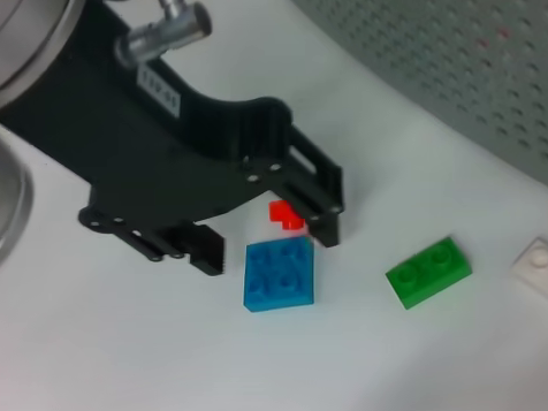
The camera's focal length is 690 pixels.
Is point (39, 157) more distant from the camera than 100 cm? no
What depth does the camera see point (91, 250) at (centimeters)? 38.3 cm
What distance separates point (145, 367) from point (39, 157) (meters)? 0.175 m
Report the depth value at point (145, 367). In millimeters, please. 333 mm
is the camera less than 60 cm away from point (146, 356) yes
